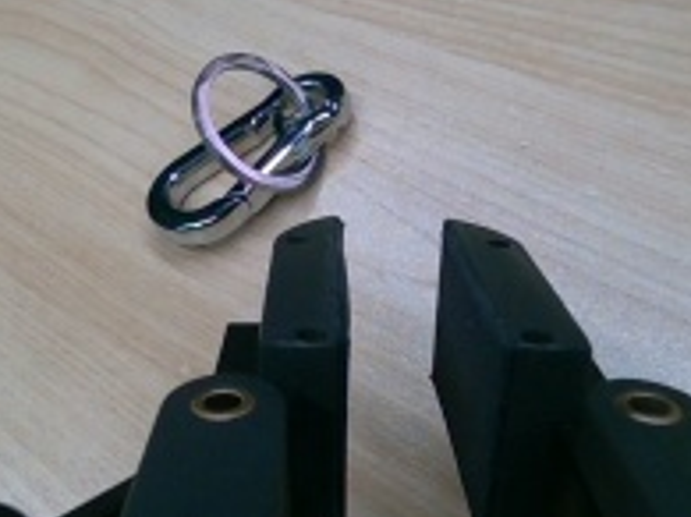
The camera sees the small chrome carabiner clip at pixel (249, 161) at a depth of 15.9 cm.
Point (409, 231) lies at roughly 14.6 cm from the camera.
The estimated depth of point (136, 100) from the camera is 17.8 cm.
